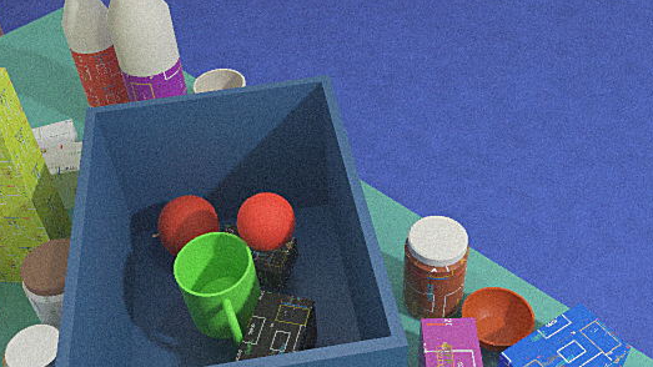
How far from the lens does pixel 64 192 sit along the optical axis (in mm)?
1036

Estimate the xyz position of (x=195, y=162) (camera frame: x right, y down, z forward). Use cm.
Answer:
(-17.3, -2.7, 94.4)

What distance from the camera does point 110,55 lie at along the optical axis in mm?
1103

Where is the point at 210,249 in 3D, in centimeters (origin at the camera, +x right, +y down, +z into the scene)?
(-13.8, 7.7, 84.9)

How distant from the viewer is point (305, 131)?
36.95 inches

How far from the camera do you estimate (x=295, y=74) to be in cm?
261.3

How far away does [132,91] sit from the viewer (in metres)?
1.05

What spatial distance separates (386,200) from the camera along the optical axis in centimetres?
104.3

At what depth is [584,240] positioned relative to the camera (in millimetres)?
1992

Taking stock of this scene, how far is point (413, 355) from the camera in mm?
858

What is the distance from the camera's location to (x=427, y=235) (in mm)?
831
